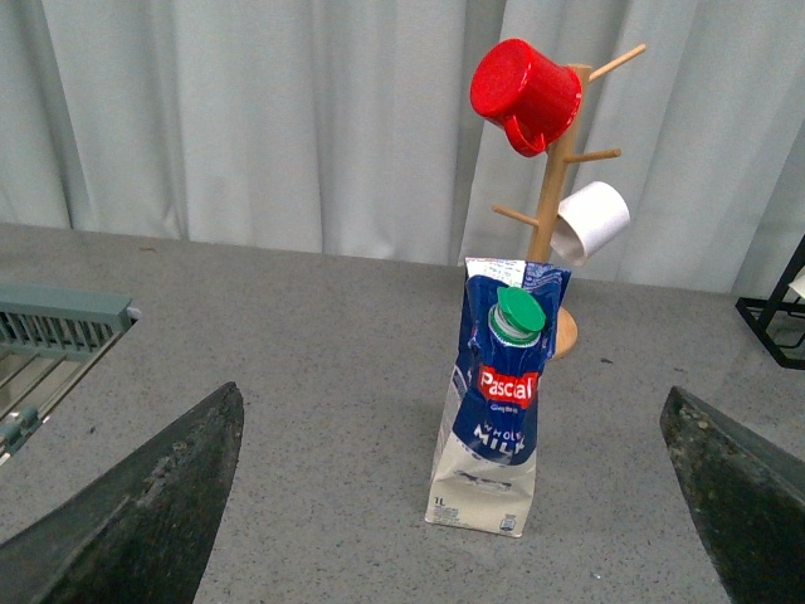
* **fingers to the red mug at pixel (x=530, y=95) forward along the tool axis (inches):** 13.8
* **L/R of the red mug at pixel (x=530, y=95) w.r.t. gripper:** right
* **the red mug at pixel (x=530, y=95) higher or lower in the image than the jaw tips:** higher
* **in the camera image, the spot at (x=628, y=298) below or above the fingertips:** above
